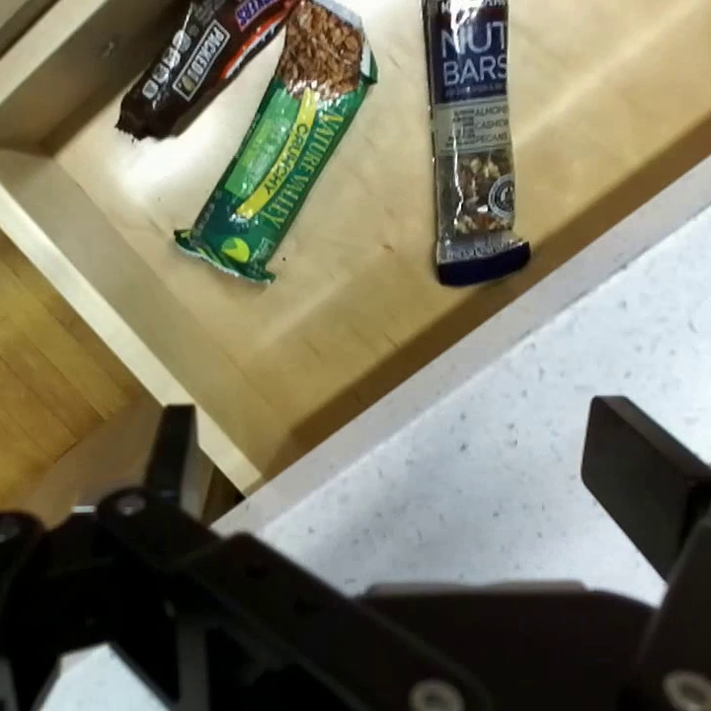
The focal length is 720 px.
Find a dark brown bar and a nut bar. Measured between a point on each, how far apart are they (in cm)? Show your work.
Dark brown bar: pixel (199, 70), depth ~ 33.1 cm
Nut bar: pixel (473, 149), depth ~ 33.8 cm
Difference across the image ~ 13.2 cm
Depth difference = 33.8 - 33.1 = 0.7 cm
Total distance = sqrt(difference across the image**2 + depth difference**2) = sqrt(13.2**2 + 0.7**2) = 13.2 cm
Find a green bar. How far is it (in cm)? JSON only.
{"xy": [278, 178], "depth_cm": 34.3}
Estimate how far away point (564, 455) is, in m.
0.235
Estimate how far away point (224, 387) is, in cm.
35.2
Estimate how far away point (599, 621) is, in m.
0.088
